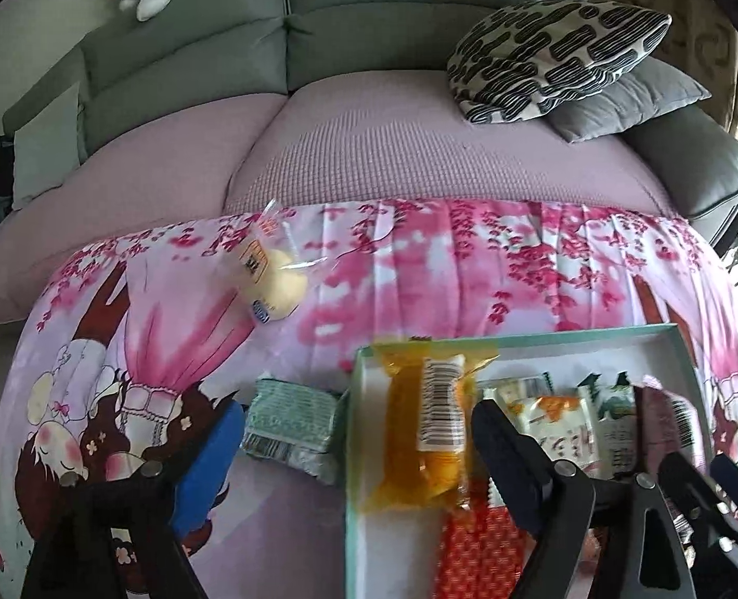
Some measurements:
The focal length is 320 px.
Measure how far the cloth at pixel (461, 272) and the surface at (253, 355) are from each other. Use millimetres. No need to be exact. Just the number.
Answer: 184
What's the 3D distance the mauve cover at pixel (383, 158) to the surface at (195, 230) in millimetres? No need to be exact. Just the number.
Answer: 246
Tell me the distance between the surface at (551, 154) and the surface at (297, 491). Use millimetres. No need to be exact. Just the number.
Answer: 489
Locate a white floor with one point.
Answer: Not in frame
Is the surface at (231, 493) in front of the surface at (473, 172), as seen from the camera?
Answer: Yes
